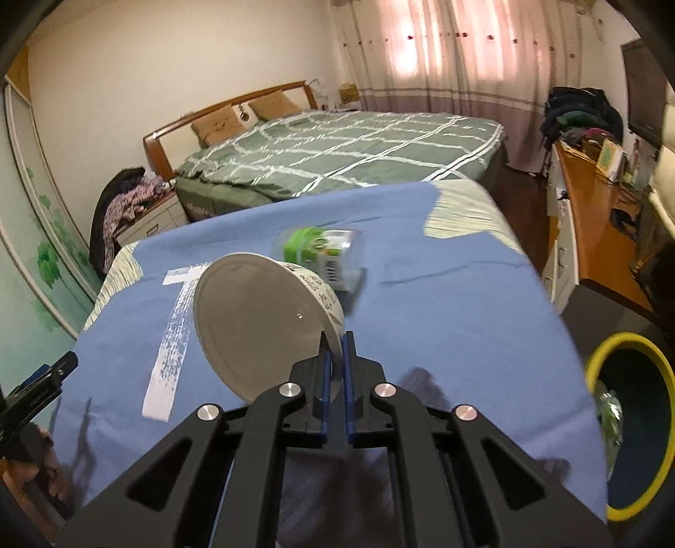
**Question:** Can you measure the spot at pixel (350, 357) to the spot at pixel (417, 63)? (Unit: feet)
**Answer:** 10.5 feet

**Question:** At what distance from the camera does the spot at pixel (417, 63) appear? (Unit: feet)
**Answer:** 6.7 feet

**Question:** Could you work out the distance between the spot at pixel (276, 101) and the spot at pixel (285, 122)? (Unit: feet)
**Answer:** 1.3 feet

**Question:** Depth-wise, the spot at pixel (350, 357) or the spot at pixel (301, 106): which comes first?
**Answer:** the spot at pixel (350, 357)

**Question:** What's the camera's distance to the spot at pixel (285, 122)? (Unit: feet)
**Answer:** 6.7 feet

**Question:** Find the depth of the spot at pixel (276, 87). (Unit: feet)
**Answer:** 7.2 feet

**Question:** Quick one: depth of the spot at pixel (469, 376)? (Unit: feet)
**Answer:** 0.5 feet

